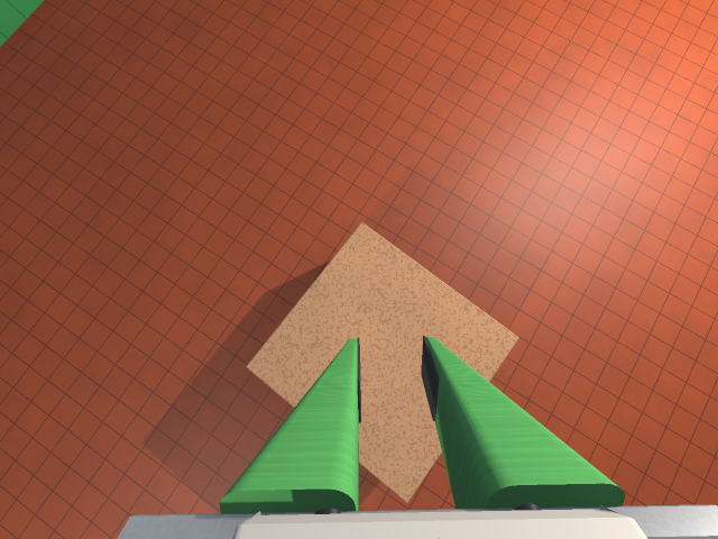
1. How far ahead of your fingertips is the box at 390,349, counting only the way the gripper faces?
10.7 cm in the pointing direction.
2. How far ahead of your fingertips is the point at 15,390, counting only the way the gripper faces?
15.0 cm in the pointing direction.
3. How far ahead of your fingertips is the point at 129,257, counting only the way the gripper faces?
22.1 cm in the pointing direction.
